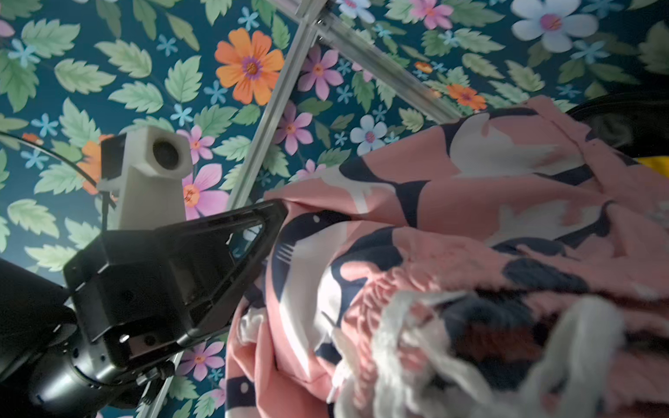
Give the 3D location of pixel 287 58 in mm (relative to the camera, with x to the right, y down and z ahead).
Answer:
(-81, -256, 549)

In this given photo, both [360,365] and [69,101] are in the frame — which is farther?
[69,101]

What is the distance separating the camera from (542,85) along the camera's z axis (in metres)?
0.385

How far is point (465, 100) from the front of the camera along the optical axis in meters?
0.561

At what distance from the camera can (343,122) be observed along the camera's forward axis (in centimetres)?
63.4

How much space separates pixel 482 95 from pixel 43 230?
2.521 ft

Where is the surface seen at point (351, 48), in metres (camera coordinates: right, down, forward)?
(0.038, -0.295, 0.574)

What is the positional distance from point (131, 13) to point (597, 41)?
63.6cm

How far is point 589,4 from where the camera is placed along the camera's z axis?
0.796 feet

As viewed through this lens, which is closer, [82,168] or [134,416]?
[82,168]

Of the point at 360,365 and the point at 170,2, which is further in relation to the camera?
the point at 170,2

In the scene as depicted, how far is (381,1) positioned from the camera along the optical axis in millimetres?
419

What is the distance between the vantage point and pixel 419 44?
469 millimetres

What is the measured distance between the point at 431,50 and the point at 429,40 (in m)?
0.027

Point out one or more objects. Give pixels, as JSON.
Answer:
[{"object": "pink garment", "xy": [507, 212]}]

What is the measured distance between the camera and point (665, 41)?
0.229 metres

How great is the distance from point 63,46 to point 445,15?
0.551 meters

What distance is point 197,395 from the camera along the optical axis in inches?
27.65
